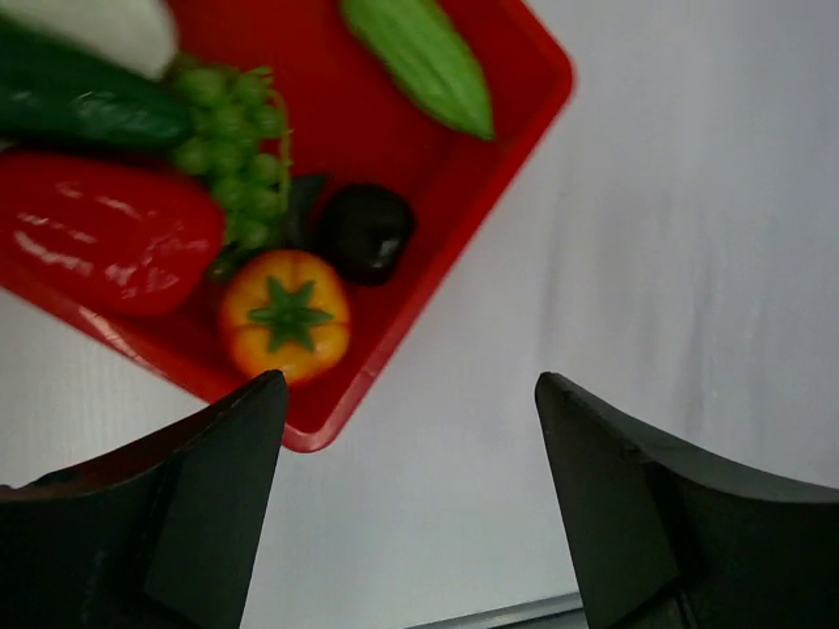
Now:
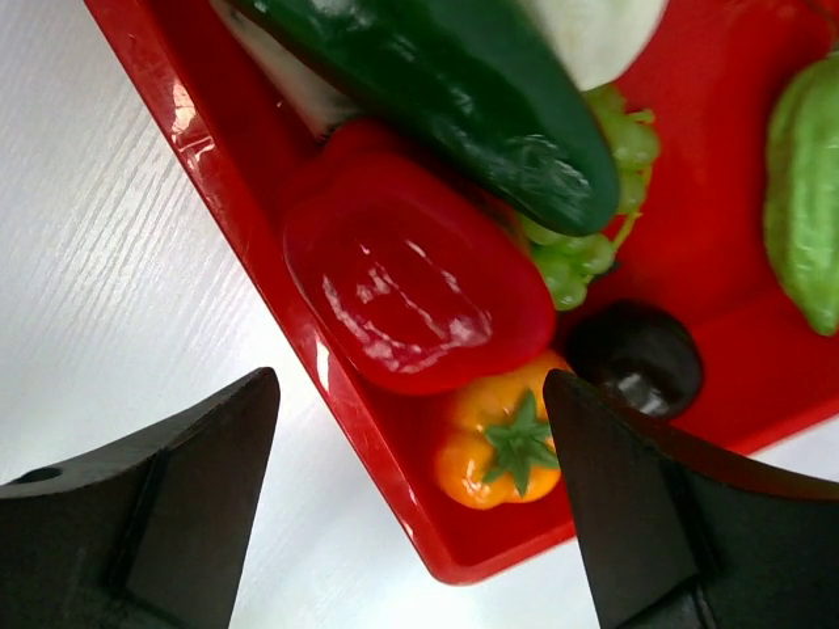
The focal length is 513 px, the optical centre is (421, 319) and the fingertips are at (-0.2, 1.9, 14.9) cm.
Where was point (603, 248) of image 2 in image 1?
[266, 162]
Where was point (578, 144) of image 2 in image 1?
[116, 87]
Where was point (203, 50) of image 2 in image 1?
out of view
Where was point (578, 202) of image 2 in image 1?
[143, 120]
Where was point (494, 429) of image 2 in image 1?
[256, 313]
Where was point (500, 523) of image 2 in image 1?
[329, 388]
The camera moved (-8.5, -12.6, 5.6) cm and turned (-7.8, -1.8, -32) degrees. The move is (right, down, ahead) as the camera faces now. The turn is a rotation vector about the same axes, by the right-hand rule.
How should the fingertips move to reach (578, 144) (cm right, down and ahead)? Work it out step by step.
Same point in image 1: (116, 87)
Lens distortion: small
Corrected for the turn = (116, 87) rotated by (7.8, 1.8, 32) degrees = (310, -133)
Shift in y = -133 - 144 = -277 px
Pixels from centre = -133 - 319 = -452 px
Depth = (focal length * move down - pixels from centre * move ahead) / shift = (513 * (-12.6) - (-452) * 5.6) / (-277) = (-6463.8 - (-2531.2)) / (-277) = -3932.6 / (-277) = 14.2 cm
Right of the camera = (x - centre x) * depth / focal length = (578 - 421) * 14.2 / 513 = 4.3 cm
Down from the camera = (y - centre y) * depth / focal length = (144 - 319) * 14.2 / 513 = -4.8 cm
Offset = (right, down, depth) - fingertips = (4.3, -4.8, 14.2) - (-0.2, 1.9, 14.9) = (4.5, -6.7, -0.7) cm
Is that point where the fingertips would close? no
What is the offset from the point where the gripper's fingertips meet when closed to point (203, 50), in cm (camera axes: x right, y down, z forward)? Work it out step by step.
Same point in image 1: out of view, so can't triangulate
Estimated depth ≈ 14.8 cm
Right of the camera ≈ -6.4 cm
Down from the camera ≈ -7.9 cm
Offset = (right, down, depth) - fingertips = (-6.4, -7.9, 14.8) - (-0.2, 1.9, 14.9) = (-6.2, -9.8, -0.1) cm
Is that point where the fingertips would close? no
